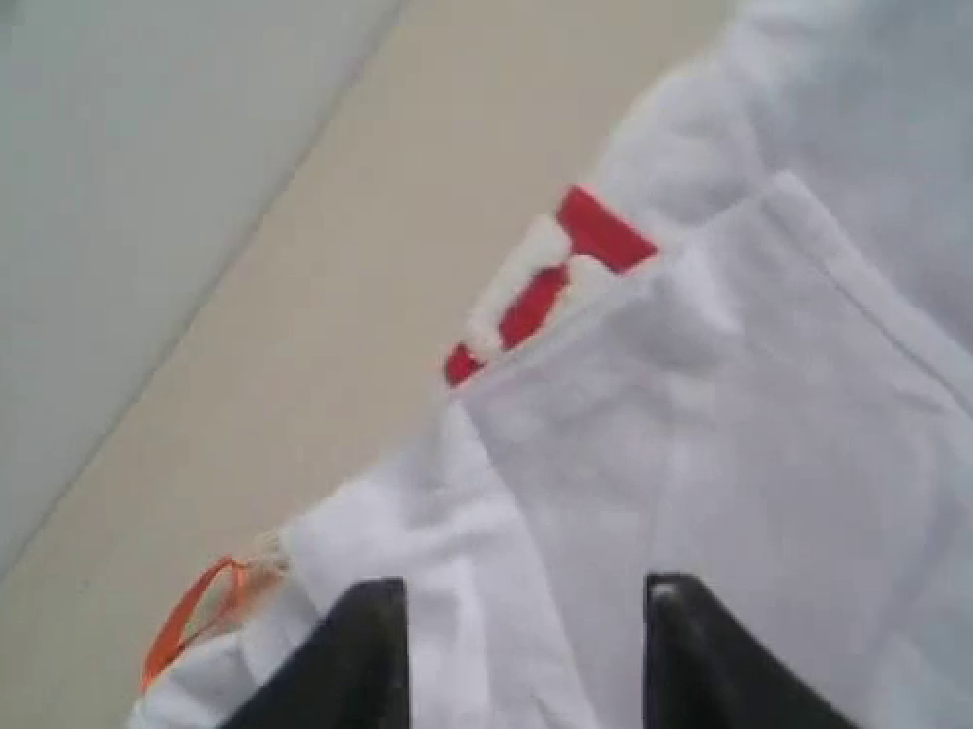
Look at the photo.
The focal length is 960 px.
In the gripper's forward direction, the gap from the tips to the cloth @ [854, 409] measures 12.8 cm.
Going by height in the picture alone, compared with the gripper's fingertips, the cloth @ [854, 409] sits higher.
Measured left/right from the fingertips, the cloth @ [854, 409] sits 8.5 cm right.
